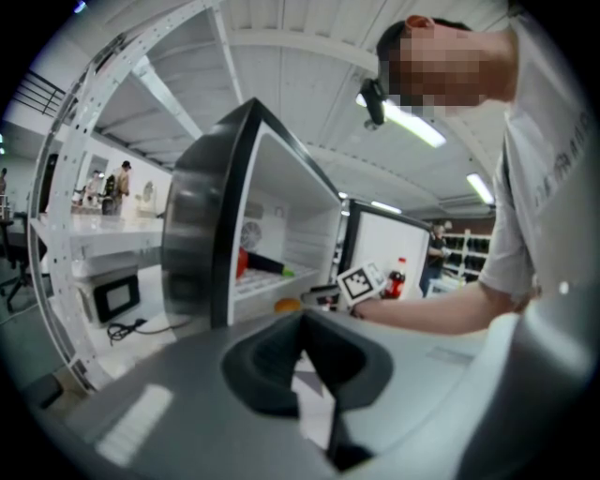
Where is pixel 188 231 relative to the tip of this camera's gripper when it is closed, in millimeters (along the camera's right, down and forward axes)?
(-159, -67, 51)

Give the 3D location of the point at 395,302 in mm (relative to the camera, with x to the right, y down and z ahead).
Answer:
(200, 131, 255)

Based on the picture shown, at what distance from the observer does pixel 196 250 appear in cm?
14.5

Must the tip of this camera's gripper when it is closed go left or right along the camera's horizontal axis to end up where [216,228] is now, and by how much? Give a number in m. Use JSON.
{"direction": "left", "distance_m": 0.089}

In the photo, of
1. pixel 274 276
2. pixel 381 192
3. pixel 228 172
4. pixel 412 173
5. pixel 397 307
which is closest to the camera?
pixel 228 172

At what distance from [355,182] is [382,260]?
370.2 cm

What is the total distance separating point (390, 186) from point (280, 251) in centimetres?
382.5

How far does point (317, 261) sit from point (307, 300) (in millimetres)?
190

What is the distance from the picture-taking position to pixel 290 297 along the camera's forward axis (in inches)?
21.06

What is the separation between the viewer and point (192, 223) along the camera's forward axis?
155 millimetres

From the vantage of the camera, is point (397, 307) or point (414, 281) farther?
point (414, 281)

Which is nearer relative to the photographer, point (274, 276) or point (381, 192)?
point (274, 276)

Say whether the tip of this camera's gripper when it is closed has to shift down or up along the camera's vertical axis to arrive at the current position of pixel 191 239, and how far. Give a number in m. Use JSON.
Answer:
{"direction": "up", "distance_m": 0.055}

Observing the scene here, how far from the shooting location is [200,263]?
0.454 feet

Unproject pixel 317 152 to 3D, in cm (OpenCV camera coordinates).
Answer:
(32.2, -179.0, 256.2)

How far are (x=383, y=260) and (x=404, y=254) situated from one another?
4.07 inches

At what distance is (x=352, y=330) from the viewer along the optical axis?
0.07 metres

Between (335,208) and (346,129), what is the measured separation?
230.6 cm

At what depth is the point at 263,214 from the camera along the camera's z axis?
17.50 inches

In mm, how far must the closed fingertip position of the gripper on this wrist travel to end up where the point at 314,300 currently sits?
215

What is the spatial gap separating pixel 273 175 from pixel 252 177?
0.06 meters

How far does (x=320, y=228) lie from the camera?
487mm

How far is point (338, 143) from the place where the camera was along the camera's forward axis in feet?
7.60

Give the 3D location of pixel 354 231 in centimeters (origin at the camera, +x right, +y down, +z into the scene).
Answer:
(17.4, -3.2, 44.2)

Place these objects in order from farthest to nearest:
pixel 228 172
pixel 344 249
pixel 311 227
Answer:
pixel 311 227 → pixel 344 249 → pixel 228 172

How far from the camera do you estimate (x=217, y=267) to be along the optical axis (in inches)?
5.09

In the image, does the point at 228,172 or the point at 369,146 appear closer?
the point at 228,172
